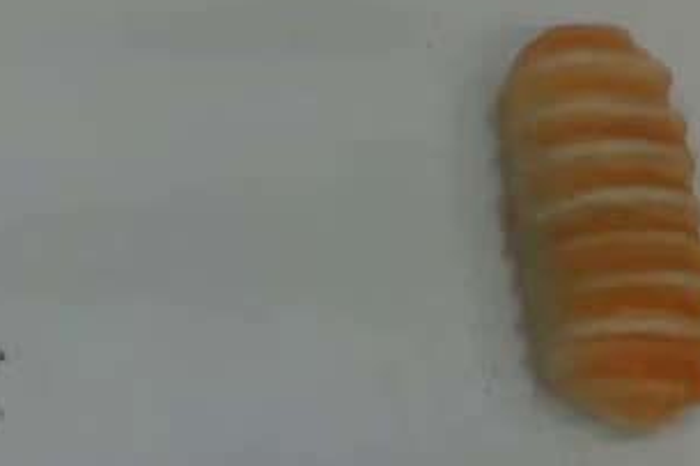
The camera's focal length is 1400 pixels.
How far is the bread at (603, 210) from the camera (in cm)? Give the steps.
Actual size ≈ 14.7 cm
Edges: (569, 26), (644, 433)
Apparent size = sqrt((644 - 569)^2 + (433 - 26)^2) = 414 px
Depth = focal length * actual size / apparent size = 1400 * 14.7 / 414 = 49.7 cm
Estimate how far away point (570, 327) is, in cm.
45.7
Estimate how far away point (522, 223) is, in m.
0.49
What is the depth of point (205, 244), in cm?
49.7
